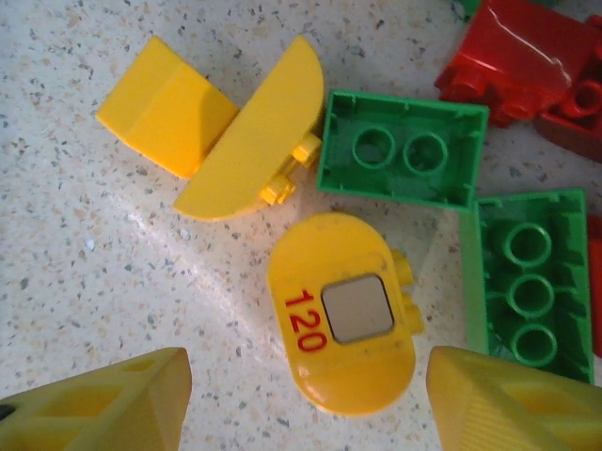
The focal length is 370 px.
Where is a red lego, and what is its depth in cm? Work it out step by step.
Position in the image: (523, 54)
Edges: (464, 37), (569, 89)
Span in the image = √((569 − 464)² + (89 − 37)²) = 117 px
Actual span ≈ 3.1 cm
Distance from the camera = focal length × actual span / span in the image = 370 × 3.1 / 117 = 9.8 cm
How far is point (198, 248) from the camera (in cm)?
14.6
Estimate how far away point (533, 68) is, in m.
0.098
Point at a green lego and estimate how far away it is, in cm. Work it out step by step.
Position in the image: (391, 147)
Edges: (395, 199), (409, 98)
Span in the image = √((409 − 395)² + (199 − 98)²) = 102 px
Actual span ≈ 3.1 cm
Distance from the camera = focal length × actual span / span in the image = 370 × 3.1 / 102 = 11.2 cm
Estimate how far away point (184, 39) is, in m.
0.139
